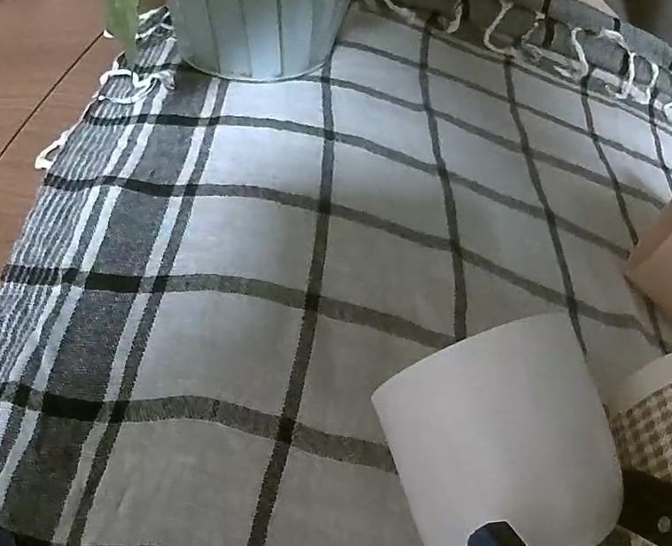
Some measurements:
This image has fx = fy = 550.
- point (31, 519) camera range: 141 mm
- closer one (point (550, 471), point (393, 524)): Point (550, 471)
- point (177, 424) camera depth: 171 mm
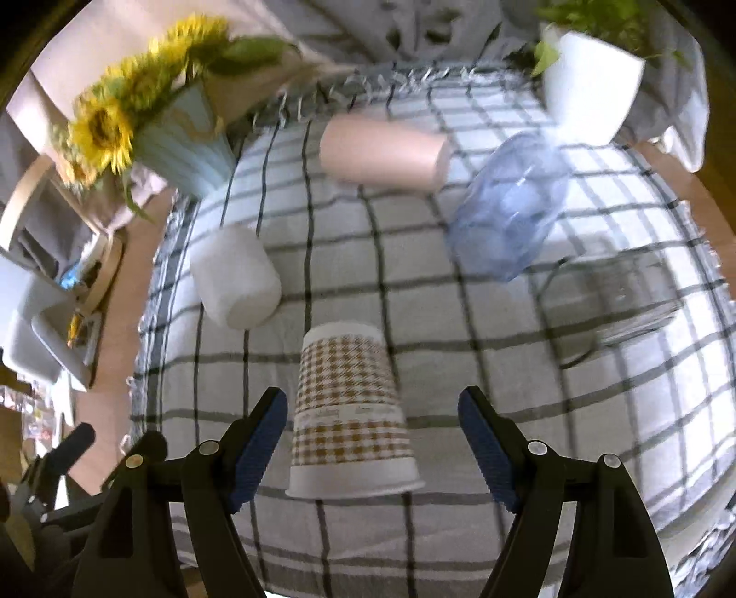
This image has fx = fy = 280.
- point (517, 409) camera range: 158 mm
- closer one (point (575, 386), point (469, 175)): Point (575, 386)
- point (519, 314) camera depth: 181 mm
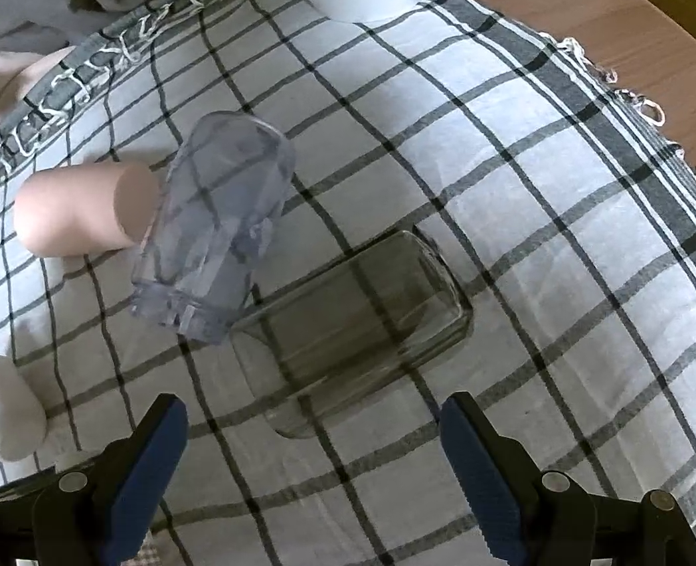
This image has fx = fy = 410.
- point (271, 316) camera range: 230 mm
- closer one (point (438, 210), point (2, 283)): Point (438, 210)
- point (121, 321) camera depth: 253 mm
